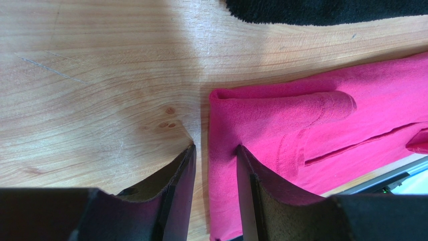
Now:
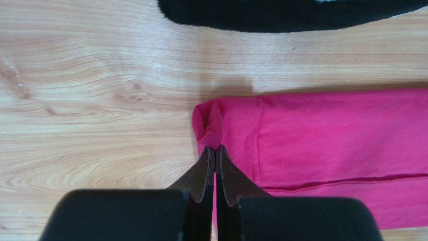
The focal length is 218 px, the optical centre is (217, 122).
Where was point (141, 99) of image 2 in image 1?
[174, 124]
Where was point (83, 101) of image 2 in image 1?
[90, 145]
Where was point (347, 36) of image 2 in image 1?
[402, 17]
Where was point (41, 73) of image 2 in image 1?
[11, 124]
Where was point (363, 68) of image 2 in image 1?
[401, 48]
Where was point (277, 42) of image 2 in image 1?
[340, 30]
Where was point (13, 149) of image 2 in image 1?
out of view
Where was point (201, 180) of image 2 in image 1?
on the gripper
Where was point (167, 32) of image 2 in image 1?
[221, 33]
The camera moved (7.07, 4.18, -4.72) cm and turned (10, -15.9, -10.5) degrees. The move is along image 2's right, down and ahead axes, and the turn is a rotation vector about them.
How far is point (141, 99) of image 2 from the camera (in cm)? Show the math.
In image 1: (174, 124)
Lens distortion: small
Without the rotation = (174, 124) rotated by (-10, 15.9, 10.5) degrees = (232, 160)
Parallax in x = 232 - 141 = 91 px
Pixels from centre = 232 - 217 = 15 px
Depth = (focal length × move right - pixels from centre × move ahead) / parallax = (218 × 7.07 - 15 × (-4.72)) / 91 = (1541.26 - (-70.8)) / 91 = 1612.06 / 91 = 17.7 cm
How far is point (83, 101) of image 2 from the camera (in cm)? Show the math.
In image 1: (90, 145)
Lens distortion: small
Without the rotation = (90, 145) rotated by (-10, 15.9, 10.5) degrees = (154, 163)
Parallax in x = 154 - 83 = 71 px
Pixels from centre = 154 - 217 = -63 px
Depth = (focal length × move right - pixels from centre × move ahead) / parallax = (218 × 7.07 - (-63) × (-4.72)) / 71 = (1541.26 - 297.36) / 71 = 1243.9 / 71 = 17.5 cm
